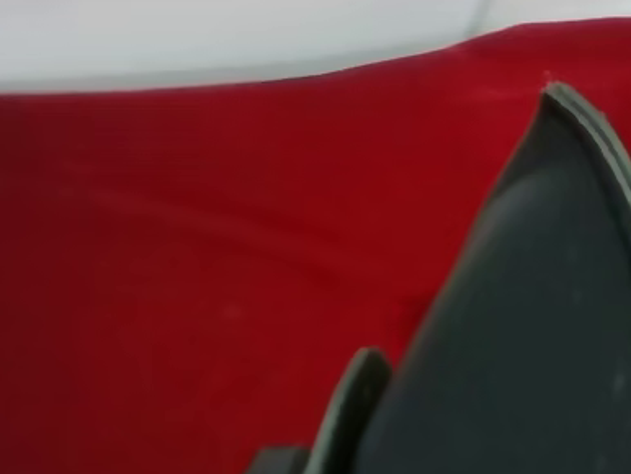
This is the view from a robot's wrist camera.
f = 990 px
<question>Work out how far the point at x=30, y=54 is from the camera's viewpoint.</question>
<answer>The distance between the camera and the point at x=30, y=54 comes out to 46cm.</answer>
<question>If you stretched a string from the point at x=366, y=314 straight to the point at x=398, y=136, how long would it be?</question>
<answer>The point at x=398, y=136 lies at a distance from the point at x=366, y=314 of about 11cm.</answer>
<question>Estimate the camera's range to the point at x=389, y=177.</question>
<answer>Relative to the camera, the point at x=389, y=177 sits at a depth of 48cm.</answer>
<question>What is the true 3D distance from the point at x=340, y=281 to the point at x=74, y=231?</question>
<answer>The real-world distance between the point at x=340, y=281 and the point at x=74, y=231 is approximately 11cm.</answer>
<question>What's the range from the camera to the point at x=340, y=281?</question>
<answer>Along the camera's viewing axis, the point at x=340, y=281 is 44cm out.</answer>
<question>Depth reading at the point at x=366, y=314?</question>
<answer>The point at x=366, y=314 sits 43cm from the camera.</answer>
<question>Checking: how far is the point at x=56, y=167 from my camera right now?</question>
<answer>The point at x=56, y=167 lies at roughly 44cm from the camera.</answer>
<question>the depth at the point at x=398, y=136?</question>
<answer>The z-distance from the camera to the point at x=398, y=136 is 50cm.</answer>
